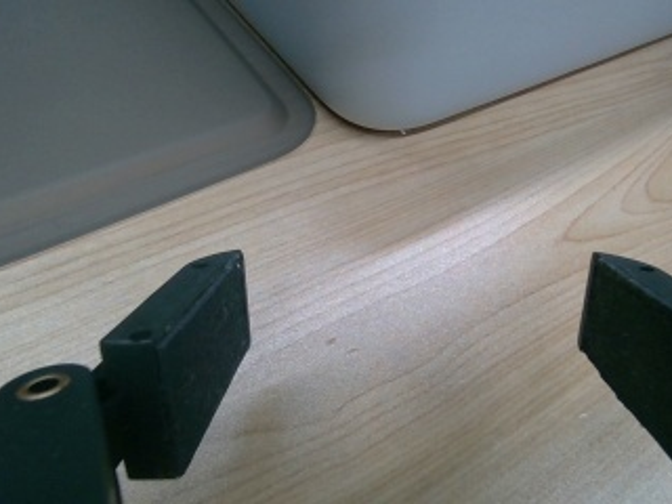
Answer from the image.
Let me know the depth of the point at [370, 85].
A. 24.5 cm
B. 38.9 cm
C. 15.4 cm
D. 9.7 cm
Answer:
C.
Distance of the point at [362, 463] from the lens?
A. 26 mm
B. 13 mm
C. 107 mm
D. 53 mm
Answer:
C.
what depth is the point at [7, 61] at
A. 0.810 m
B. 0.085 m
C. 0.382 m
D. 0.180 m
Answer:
D.
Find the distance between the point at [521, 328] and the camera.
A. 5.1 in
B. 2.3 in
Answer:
A.
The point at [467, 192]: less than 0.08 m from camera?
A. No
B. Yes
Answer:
A.
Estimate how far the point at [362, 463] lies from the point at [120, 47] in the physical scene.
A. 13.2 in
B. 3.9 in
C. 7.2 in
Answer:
C.
